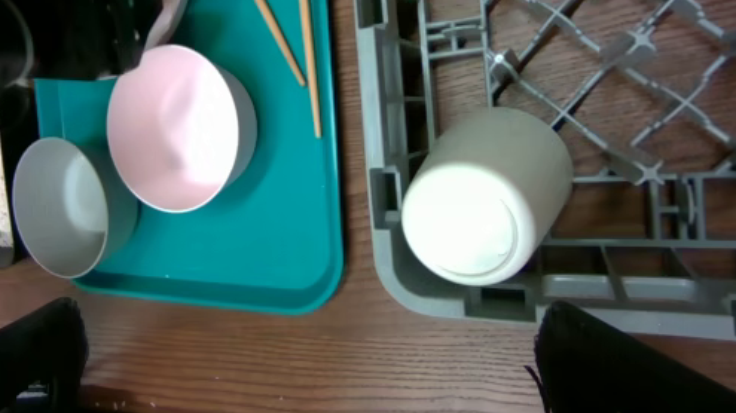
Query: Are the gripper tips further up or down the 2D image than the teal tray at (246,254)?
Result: Down
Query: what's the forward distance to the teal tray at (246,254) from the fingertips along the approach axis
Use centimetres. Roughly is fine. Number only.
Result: 24
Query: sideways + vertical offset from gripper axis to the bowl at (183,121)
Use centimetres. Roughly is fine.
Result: 10 to the left, 7 down
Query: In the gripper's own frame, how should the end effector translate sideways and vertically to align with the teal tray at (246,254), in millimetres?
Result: 52 to the left, 163 down
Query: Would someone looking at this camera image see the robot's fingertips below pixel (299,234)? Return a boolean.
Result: True
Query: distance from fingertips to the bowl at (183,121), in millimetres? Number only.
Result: 315
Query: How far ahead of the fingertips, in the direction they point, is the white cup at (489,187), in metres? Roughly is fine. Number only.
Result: 0.10
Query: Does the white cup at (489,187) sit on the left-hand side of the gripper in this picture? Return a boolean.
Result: False
